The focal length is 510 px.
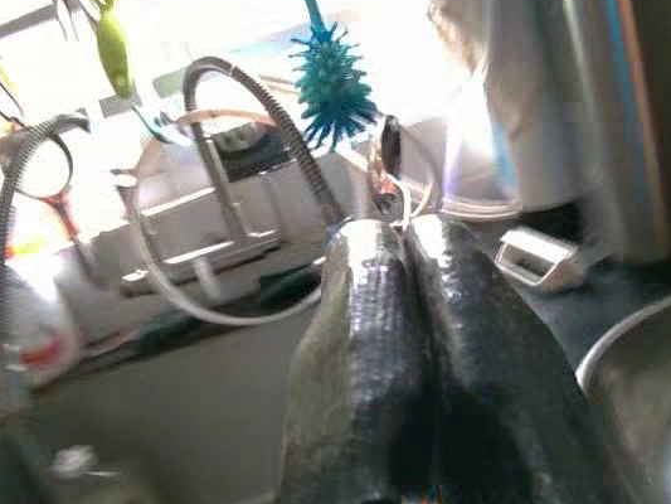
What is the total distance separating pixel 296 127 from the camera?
14.42 inches

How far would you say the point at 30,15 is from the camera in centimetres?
51.8

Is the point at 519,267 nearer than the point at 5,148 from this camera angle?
Yes

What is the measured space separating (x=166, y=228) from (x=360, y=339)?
20.86 inches

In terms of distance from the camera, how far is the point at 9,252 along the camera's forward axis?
1.343 feet

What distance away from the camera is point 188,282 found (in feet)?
1.754

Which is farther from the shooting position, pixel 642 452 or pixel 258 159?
pixel 258 159

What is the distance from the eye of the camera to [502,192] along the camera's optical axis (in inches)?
19.45

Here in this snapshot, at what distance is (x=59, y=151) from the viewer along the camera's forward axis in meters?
0.560

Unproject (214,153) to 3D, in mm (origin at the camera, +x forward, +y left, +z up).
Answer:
(516, 121, 100)

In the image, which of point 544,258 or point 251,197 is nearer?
point 544,258

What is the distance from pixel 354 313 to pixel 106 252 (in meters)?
0.587

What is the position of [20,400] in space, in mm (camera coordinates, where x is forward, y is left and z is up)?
(403, 244, -115)

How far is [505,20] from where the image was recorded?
36.5 centimetres

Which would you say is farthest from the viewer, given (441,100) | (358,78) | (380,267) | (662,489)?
(441,100)

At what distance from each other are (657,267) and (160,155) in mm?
454

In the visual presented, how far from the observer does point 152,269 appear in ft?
1.705

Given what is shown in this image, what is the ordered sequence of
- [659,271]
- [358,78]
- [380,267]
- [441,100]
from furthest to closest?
[441,100], [358,78], [659,271], [380,267]

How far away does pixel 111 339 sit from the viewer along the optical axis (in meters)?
0.596

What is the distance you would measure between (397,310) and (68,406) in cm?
59.6

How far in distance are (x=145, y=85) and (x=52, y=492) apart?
455 millimetres

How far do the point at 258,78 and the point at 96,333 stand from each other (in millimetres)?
387

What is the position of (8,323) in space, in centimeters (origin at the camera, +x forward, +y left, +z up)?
(40.6, 25.5, -5.5)
